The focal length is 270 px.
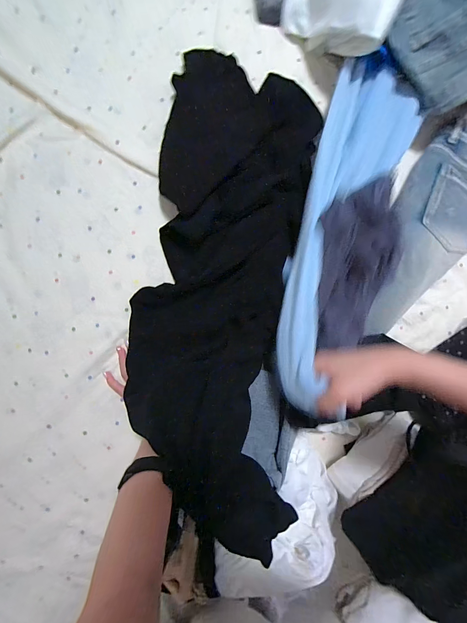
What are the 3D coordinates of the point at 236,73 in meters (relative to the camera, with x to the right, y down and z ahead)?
(0.006, -0.401, 0.448)

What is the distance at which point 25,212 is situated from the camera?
0.424 m

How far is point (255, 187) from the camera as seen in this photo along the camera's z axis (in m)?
0.425

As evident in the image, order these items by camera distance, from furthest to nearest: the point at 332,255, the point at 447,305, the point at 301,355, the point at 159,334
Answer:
the point at 447,305 > the point at 159,334 > the point at 332,255 > the point at 301,355

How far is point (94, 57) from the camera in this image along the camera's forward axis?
1.421ft

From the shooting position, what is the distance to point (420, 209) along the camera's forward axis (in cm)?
45.7

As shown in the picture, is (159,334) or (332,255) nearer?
(332,255)

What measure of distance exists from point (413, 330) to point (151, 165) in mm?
550

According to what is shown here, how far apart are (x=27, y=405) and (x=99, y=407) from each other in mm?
108

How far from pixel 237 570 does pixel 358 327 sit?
14.89 inches

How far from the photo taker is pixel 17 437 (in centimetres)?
41.9

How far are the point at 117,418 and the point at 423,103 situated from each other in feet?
2.395

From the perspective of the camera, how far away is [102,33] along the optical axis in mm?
432

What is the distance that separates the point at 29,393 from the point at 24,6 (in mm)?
623

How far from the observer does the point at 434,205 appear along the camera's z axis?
45.9cm

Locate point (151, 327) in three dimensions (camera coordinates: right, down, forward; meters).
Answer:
(-0.125, 0.025, 0.407)

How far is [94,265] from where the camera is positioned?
17.26 inches

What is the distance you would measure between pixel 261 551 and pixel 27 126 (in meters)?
0.703

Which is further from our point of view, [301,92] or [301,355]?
[301,92]

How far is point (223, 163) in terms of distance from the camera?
16.99 inches

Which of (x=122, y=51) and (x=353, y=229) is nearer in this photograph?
(x=353, y=229)

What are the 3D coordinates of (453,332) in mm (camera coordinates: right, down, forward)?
(406, 39, 491)

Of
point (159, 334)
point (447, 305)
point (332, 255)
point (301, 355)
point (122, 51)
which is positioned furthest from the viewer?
point (447, 305)
